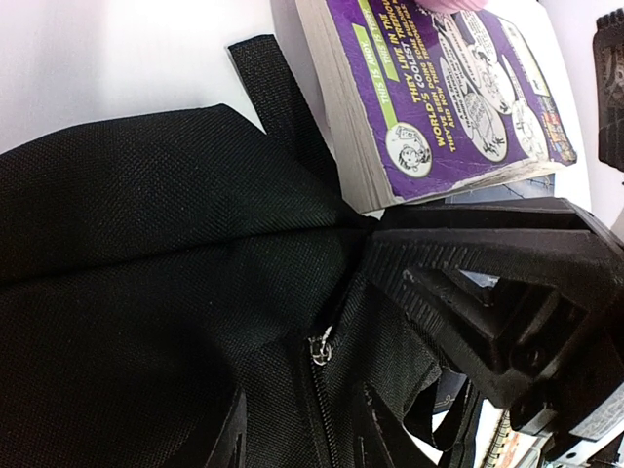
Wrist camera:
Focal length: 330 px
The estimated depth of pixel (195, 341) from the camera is 8.9 centimetres.
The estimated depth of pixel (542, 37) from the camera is 38.0 centimetres.
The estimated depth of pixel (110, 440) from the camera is 6.8 centimetres.
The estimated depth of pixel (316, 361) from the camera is 10.8 centimetres.
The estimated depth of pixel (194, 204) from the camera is 9.5 centimetres.
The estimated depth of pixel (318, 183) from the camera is 12.1 centimetres.
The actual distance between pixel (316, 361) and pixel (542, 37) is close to 58.9 centimetres.
